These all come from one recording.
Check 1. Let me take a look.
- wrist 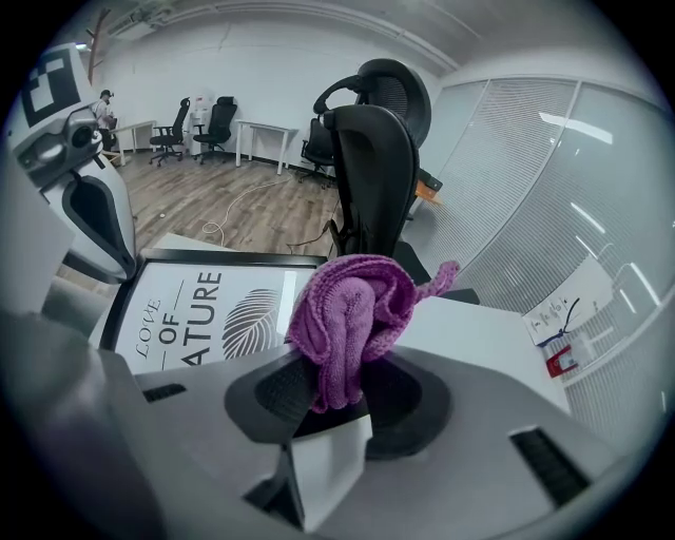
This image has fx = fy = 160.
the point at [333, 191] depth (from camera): 2.51 meters.
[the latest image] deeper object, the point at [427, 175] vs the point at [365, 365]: The point at [427, 175].
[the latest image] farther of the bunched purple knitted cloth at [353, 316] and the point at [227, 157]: The point at [227, 157].
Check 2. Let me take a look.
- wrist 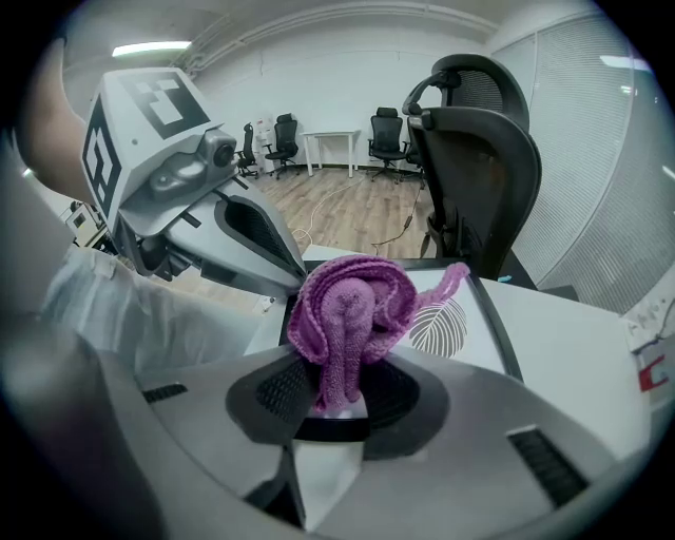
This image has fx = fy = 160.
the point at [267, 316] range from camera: 0.14 meters.
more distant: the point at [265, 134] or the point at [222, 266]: The point at [265, 134].
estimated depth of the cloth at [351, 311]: 0.08 meters.
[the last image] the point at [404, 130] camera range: 2.09 meters.
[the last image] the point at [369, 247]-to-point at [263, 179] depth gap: 1.38 meters.
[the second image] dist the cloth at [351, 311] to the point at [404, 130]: 3.22 meters.
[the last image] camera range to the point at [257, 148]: 2.72 meters.
